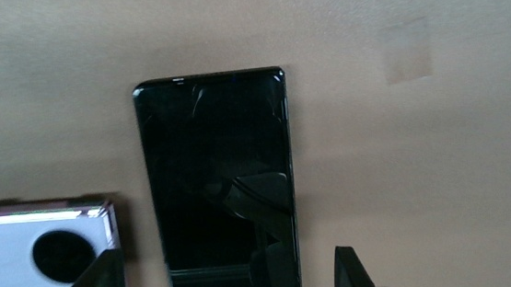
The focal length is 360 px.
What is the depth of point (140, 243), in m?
0.196
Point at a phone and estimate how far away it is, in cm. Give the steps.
Pixel: (214, 130)
Opposite edges: (155, 214), (294, 201)
Apparent size = sqrt((294 - 155)**2 + (214 - 201)**2) = 140 px
True size ~ 7.1 cm
Distance = focal length * true size / apparent size = 360 * 7.1 / 140 = 18.3 cm
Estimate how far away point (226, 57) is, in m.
0.171
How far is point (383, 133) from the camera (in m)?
0.186
